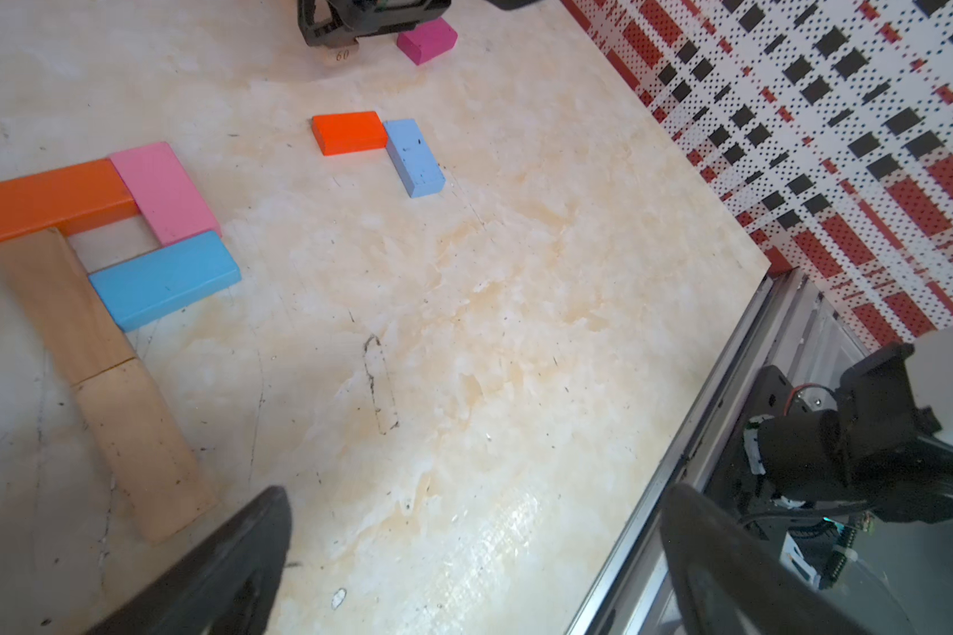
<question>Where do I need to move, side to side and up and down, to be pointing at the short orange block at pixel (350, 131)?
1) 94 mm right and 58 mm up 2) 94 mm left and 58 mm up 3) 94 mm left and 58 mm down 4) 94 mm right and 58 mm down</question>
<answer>2</answer>
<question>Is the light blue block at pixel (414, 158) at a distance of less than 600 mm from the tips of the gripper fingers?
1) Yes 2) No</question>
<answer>1</answer>
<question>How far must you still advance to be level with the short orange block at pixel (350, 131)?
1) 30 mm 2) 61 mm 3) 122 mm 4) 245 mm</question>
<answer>4</answer>
